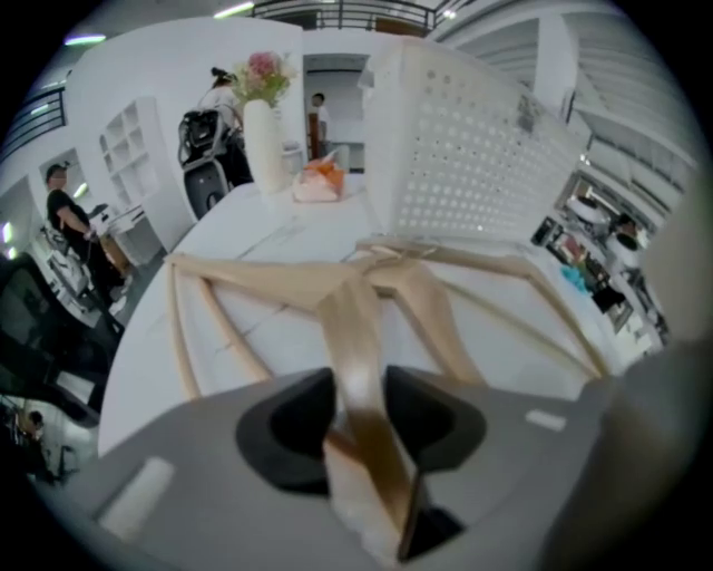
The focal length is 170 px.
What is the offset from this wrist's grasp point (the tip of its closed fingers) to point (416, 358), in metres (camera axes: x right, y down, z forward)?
(0.036, 0.002, 0.009)

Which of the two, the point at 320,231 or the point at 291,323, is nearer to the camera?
the point at 291,323

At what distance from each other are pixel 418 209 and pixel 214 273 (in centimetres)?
24.9

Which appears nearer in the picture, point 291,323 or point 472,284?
point 291,323

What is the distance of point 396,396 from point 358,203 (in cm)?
30.3

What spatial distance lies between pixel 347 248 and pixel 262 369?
155 millimetres

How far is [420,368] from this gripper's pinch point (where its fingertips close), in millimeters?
40

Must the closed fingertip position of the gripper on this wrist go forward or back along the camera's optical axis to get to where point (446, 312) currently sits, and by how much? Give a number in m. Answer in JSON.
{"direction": "forward", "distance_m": 0.024}

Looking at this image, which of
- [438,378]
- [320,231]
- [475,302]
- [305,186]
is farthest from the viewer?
[305,186]

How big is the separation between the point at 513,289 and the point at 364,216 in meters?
0.238

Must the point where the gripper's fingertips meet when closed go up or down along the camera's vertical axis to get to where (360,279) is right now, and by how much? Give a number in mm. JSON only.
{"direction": "up", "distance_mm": 58}

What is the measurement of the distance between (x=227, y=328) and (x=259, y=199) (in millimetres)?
321

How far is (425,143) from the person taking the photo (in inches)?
5.04

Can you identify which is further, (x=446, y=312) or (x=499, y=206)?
(x=499, y=206)

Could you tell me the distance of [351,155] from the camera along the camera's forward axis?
3343 mm

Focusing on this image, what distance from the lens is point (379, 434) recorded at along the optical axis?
8.0 centimetres

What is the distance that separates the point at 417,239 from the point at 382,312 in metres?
0.128

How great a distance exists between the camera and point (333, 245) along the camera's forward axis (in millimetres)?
204

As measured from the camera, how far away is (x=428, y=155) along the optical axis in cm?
13.7

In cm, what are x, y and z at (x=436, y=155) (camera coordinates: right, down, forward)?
(8.0, -13.3, 13.7)

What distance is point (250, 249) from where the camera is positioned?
19.8cm

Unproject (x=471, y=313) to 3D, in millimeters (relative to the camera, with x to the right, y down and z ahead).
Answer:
(112, 28, 146)

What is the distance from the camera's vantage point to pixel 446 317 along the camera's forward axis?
13.2 cm

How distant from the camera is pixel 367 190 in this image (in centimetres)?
32.5

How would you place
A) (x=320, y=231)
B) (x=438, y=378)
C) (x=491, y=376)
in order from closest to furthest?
(x=438, y=378) < (x=491, y=376) < (x=320, y=231)

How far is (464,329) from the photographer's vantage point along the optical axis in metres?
0.135

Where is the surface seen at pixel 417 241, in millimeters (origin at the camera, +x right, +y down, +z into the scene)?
(78, -59, 212)
